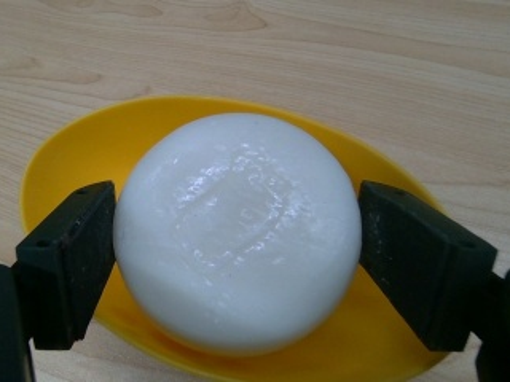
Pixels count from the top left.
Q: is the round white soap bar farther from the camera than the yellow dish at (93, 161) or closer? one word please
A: Closer.
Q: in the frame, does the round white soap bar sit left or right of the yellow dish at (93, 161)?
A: Right.
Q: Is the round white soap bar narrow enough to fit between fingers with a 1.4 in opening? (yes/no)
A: No.
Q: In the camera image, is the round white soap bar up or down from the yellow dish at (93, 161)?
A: Down.
